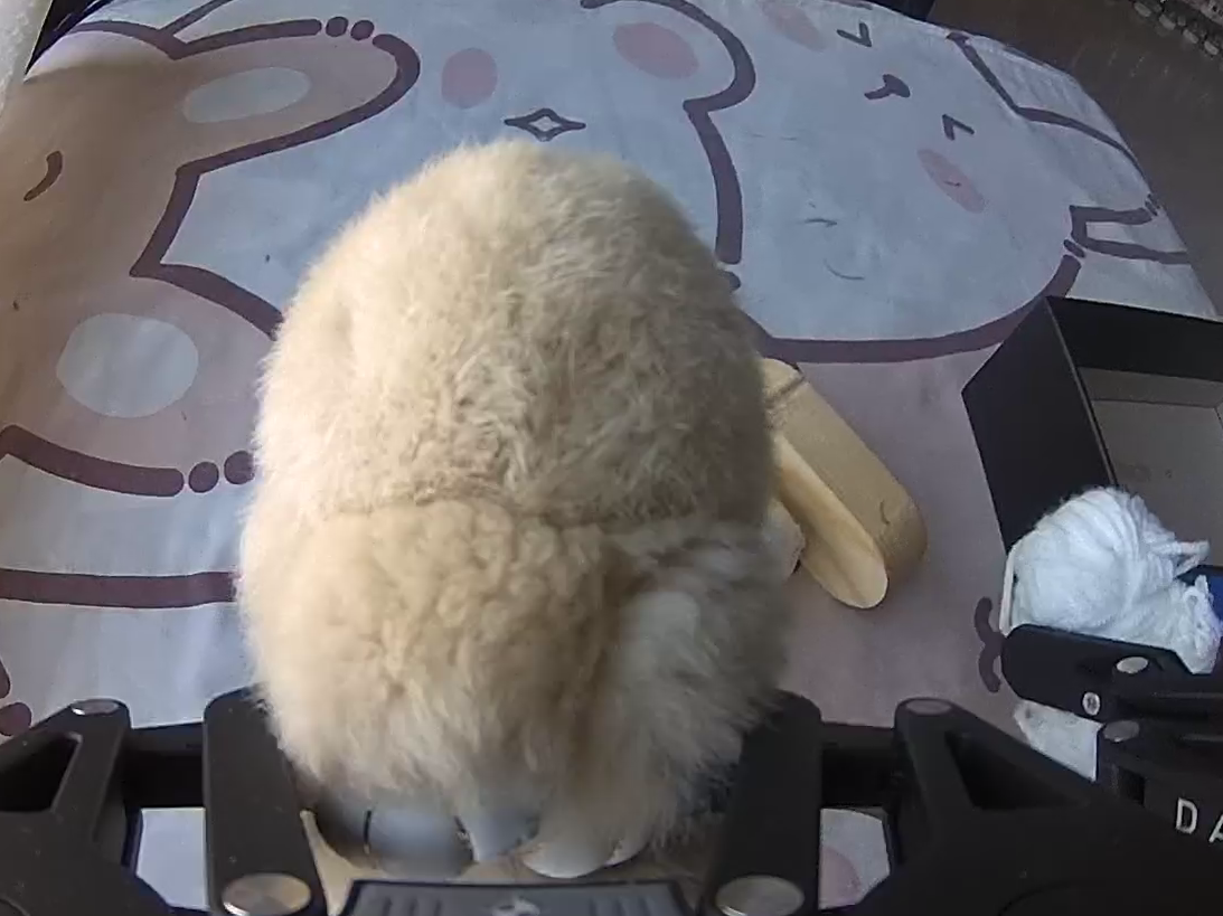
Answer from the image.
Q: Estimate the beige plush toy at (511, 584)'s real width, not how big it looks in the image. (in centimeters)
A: approximately 6.7 cm
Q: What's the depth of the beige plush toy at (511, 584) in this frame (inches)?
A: approximately 3.5 in
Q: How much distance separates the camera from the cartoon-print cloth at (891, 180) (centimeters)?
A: approximately 39.0 cm
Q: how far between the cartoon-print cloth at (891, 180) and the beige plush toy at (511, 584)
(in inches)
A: approximately 15.5 in
